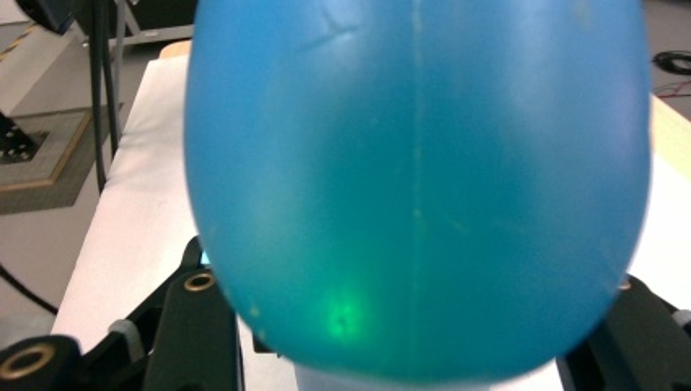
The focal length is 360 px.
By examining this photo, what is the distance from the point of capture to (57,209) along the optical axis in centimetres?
119.2

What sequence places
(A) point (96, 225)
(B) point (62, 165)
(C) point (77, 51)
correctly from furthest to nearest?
(C) point (77, 51) > (B) point (62, 165) > (A) point (96, 225)

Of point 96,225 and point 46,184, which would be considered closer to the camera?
point 96,225

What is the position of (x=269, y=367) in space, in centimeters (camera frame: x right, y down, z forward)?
(-4.7, 10.7, 21.9)

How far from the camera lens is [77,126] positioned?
56.15 inches

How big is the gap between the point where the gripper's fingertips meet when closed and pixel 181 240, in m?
0.227

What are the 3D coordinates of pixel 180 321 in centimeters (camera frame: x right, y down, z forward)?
(-3.1, 2.4, 6.5)

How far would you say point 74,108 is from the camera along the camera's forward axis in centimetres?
153.7

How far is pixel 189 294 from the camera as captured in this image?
2.86 inches

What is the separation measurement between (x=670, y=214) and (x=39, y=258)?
143.1 centimetres

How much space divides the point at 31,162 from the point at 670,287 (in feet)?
5.711

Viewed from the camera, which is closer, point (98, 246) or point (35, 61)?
point (98, 246)

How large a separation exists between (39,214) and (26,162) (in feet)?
0.858

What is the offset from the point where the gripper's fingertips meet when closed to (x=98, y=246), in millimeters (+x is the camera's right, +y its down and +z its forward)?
(-210, 36, 175)

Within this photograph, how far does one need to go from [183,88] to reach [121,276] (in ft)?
0.834

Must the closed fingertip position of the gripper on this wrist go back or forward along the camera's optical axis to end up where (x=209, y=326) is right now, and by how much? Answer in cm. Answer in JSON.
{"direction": "back", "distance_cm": 4.8}

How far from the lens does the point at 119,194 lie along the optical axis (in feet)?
1.064

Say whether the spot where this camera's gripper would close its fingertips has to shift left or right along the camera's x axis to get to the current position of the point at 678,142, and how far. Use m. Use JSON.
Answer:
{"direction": "right", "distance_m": 0.305}

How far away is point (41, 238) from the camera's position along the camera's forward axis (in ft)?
3.657

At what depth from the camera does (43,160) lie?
51.18 inches

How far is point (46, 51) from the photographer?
73.17 inches

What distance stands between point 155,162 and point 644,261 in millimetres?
420

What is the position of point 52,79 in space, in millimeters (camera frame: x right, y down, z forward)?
(-1431, -569, 1722)

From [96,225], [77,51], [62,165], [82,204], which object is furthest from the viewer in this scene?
[77,51]

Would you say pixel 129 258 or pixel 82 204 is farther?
pixel 82 204

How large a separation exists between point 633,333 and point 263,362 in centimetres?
20.4

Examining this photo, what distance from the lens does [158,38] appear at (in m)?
1.736
